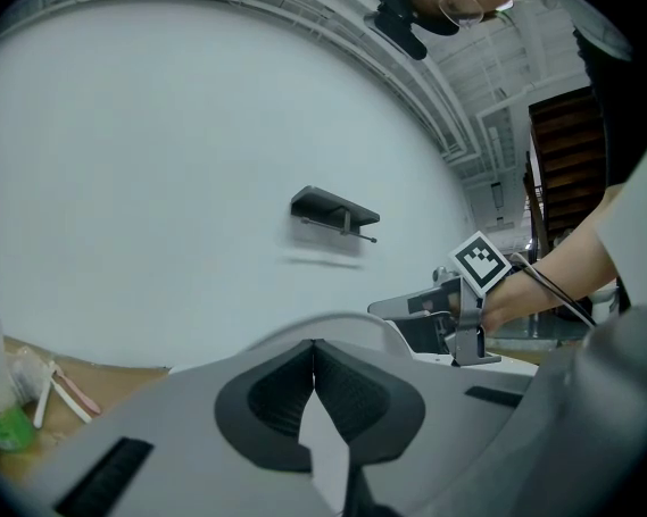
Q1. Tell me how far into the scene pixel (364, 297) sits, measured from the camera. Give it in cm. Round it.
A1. 60

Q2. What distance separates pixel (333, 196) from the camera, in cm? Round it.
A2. 44

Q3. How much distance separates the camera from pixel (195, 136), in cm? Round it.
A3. 32

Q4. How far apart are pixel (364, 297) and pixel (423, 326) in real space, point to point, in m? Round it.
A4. 0.38

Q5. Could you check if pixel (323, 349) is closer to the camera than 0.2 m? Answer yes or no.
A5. Yes.

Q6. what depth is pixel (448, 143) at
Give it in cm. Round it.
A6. 178

